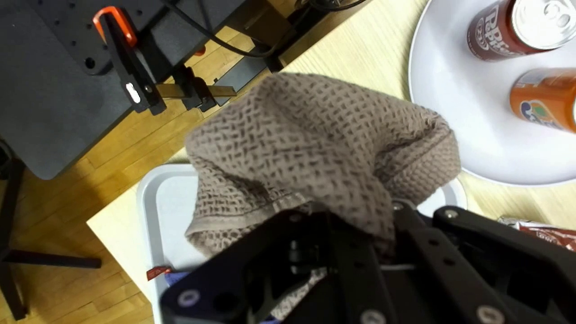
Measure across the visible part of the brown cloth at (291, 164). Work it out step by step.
True size ≈ 12.6 cm
Opposite edges: (193, 165), (459, 163)
Apparent size = sqrt((459 - 193)^2 + (165 - 163)^2) = 266 px
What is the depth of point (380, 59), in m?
0.371
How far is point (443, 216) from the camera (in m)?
0.119
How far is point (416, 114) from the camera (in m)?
0.154
